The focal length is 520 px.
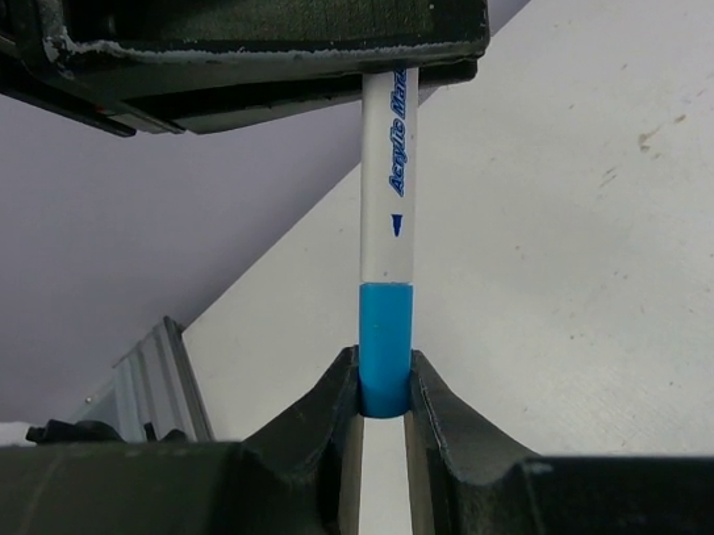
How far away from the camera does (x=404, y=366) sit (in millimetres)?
119

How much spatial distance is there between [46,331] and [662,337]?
2.095ft

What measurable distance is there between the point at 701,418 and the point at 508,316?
0.148m

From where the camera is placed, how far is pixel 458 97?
616 millimetres

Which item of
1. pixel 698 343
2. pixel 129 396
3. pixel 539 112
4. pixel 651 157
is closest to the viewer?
pixel 698 343

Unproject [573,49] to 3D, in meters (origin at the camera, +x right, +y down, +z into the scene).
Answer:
(0.234, -0.236, 0.547)

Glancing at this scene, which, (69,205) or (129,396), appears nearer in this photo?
(69,205)

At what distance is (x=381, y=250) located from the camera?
11.6cm

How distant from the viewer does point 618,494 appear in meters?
0.031

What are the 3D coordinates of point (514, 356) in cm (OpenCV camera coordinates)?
(11.6, 6.5, 37.1)

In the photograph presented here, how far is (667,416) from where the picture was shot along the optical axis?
0.954ft

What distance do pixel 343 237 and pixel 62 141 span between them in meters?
0.302

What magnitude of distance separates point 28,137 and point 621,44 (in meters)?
0.600

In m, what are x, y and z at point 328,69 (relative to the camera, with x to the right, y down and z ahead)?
(-0.006, -0.040, 0.105)

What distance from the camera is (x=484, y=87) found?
0.599 m

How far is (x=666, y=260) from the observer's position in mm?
348

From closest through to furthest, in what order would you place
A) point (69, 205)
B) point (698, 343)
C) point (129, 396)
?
point (698, 343) → point (69, 205) → point (129, 396)

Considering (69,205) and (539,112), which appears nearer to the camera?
(539,112)

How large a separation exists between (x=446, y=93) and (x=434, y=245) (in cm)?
24.4

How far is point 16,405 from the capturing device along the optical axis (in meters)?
0.648

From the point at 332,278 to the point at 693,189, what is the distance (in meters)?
0.336

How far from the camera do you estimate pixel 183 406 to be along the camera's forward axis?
54.8 cm

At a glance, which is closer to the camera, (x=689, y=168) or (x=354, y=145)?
(x=689, y=168)
